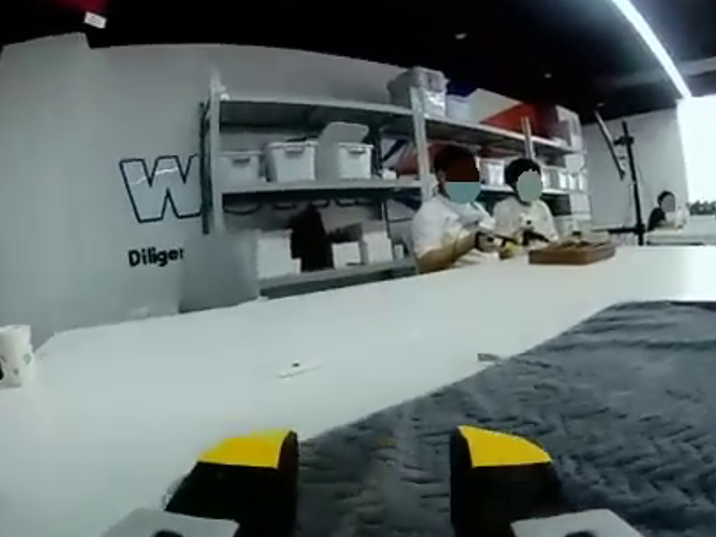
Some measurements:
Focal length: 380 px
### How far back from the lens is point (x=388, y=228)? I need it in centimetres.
Around 300.1 centimetres.

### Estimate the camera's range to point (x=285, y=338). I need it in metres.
Around 0.605 metres.

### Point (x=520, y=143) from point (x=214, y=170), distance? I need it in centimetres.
Around 317.5 centimetres.

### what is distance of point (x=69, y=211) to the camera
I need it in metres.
Around 1.887 metres.

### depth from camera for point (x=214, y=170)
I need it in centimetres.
Around 190.8 centimetres.

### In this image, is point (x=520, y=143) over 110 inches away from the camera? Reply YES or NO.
YES.

